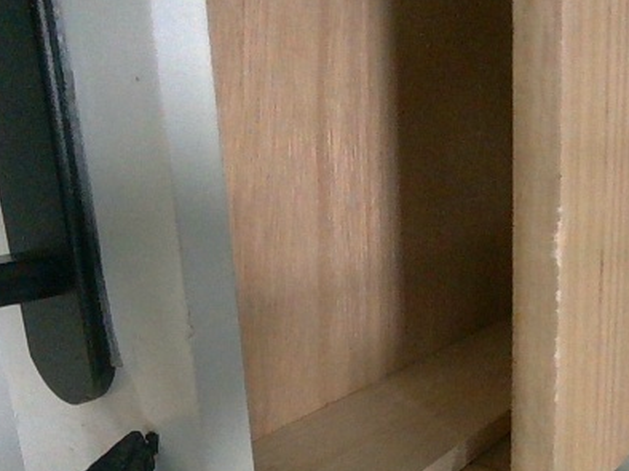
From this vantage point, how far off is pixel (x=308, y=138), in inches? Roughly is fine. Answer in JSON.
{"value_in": 8}
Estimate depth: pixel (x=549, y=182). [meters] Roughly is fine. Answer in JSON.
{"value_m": 0.14}
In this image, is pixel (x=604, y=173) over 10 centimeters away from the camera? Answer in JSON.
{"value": true}
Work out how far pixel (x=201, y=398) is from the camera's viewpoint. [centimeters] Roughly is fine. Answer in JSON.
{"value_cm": 9}
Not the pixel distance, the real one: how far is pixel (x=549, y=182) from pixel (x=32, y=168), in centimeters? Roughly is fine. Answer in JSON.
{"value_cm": 10}
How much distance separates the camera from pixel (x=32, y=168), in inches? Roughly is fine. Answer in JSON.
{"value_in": 4}
